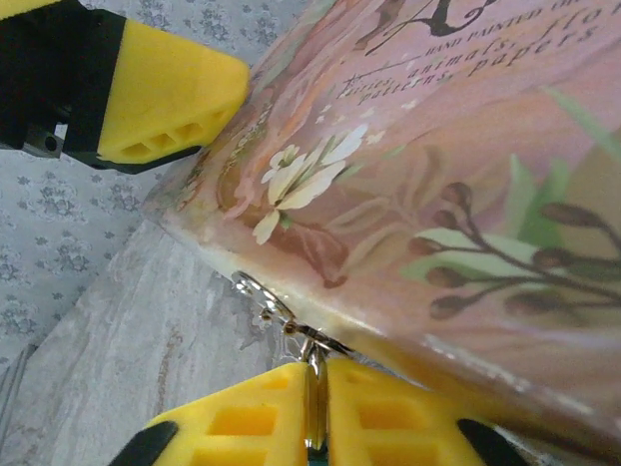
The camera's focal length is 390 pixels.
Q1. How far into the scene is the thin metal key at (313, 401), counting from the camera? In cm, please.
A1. Approx. 8.4 cm.

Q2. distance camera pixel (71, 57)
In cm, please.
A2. Approx. 13.7 cm.

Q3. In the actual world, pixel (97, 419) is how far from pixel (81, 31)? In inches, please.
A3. Approx. 10.2 in.

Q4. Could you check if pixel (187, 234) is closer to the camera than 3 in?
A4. No.

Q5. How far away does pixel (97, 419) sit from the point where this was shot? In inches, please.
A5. Approx. 11.0 in.

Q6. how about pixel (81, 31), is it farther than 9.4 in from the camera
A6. No.

